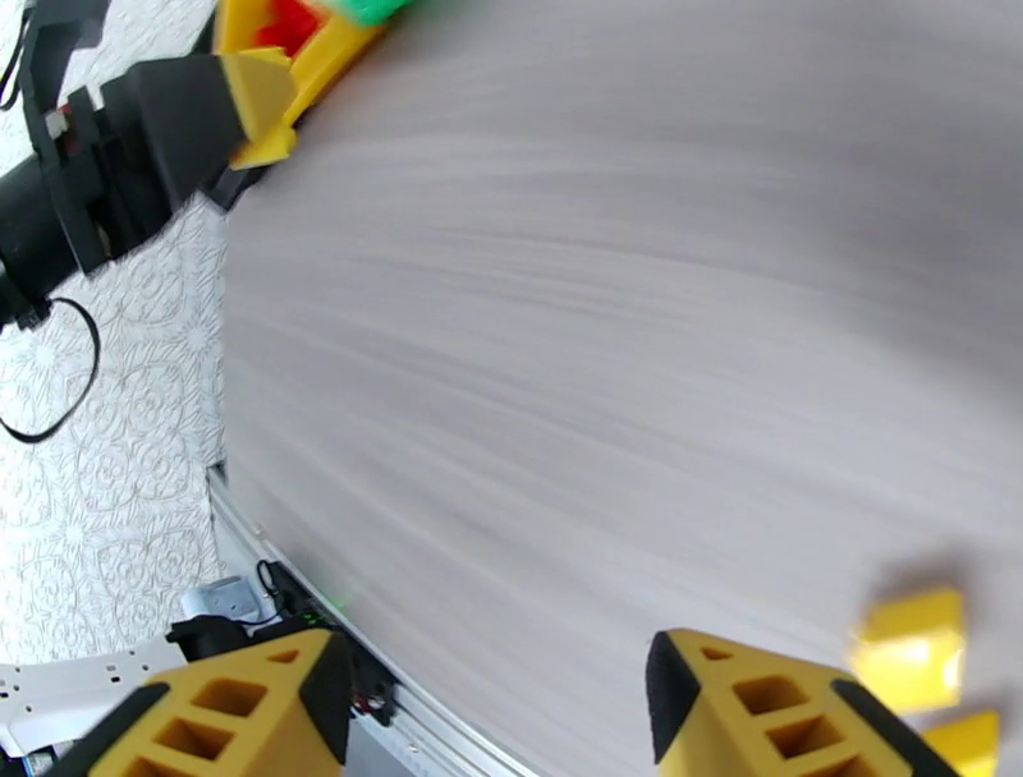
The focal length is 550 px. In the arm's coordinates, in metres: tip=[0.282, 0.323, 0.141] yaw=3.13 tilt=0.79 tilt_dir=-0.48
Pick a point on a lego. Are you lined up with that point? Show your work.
Lego: pixel (907, 653)
Where the gripper would land, going straight down: (749, 487)
Offset right in the image ≈ 0.077 m
Offset up in the image ≈ -0.038 m
Image right, in the arm's axes = (cos(yaw), sin(yaw)) = (cos(3.13), sin(3.13)) = (-1.000, 0.012)
Image up, in the arm's axes = (-sin(yaw), cos(yaw)) = (-0.012, -1.000)
Move = offset right × image right + offset up × image up = 0.077 × (-1.000, 0.012) + (-0.038) × (-0.012, -1.000) = (-0.077, 0.039) m
New position = tip + move = (0.282, 0.323) + (-0.077, 0.039) = (0.205, 0.362) m
Distance to move = √((-0.077)² + 0.039²) = 0.086 m
Lined up (within 0.02 m)? 0.086 ≥ 0.02, so no
